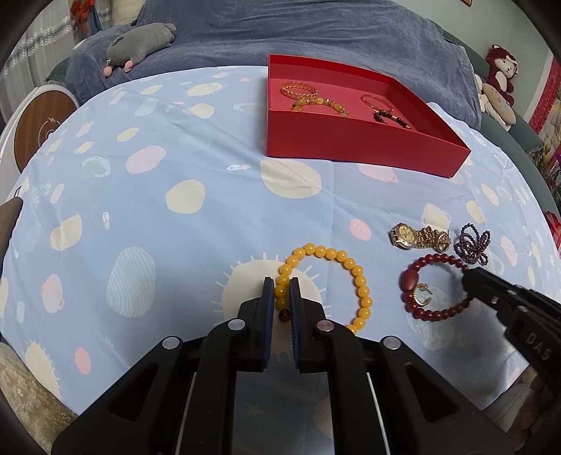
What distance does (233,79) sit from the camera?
12.36 inches

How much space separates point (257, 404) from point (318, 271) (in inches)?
3.52

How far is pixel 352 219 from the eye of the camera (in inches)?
6.24

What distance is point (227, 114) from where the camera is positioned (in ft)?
0.76

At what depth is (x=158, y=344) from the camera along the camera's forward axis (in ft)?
0.20

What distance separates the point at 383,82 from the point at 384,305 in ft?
1.31

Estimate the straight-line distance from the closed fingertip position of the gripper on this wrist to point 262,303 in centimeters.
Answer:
3.7

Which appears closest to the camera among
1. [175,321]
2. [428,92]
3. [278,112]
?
[175,321]

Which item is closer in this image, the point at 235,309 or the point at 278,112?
the point at 235,309

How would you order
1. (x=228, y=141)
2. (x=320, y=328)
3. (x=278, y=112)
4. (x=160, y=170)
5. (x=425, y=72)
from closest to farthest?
1. (x=320, y=328)
2. (x=278, y=112)
3. (x=160, y=170)
4. (x=228, y=141)
5. (x=425, y=72)

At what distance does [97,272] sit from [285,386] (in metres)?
0.15

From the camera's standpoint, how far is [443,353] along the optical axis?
0.332 ft

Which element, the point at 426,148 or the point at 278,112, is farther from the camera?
the point at 426,148

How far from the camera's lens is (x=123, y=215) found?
0.14 m

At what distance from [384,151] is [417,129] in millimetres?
165

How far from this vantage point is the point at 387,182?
0.19 meters

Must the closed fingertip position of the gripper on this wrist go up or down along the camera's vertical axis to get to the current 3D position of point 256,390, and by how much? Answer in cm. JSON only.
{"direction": "down", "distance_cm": 5.3}

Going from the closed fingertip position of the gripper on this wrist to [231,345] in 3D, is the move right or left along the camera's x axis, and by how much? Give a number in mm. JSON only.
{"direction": "left", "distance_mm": 17}

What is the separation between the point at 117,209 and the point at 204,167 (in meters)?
0.09

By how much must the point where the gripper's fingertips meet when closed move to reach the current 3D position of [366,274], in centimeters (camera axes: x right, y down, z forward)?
(5.7, -0.3, 0.4)

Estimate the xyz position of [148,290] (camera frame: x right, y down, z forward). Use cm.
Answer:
(-8.4, 4.0, 11.4)

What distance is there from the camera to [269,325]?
83mm

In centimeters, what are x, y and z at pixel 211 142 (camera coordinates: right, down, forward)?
(-7.0, -8.6, 19.7)

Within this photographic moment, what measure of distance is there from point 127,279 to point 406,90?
1.476 feet

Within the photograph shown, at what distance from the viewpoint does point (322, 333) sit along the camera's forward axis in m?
0.07

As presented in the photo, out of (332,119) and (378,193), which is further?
(378,193)

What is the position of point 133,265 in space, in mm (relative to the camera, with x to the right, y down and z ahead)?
(-101, 26, 121)
